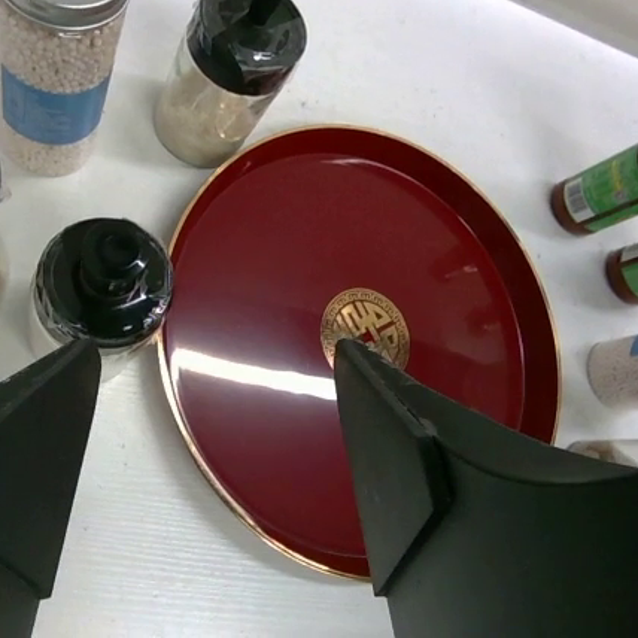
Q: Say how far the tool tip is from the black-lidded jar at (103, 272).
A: 7.8 centimeters.
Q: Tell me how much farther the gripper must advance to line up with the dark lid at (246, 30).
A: 21.3 centimeters.
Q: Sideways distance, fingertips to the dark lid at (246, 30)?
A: Right by 1.2 centimeters.
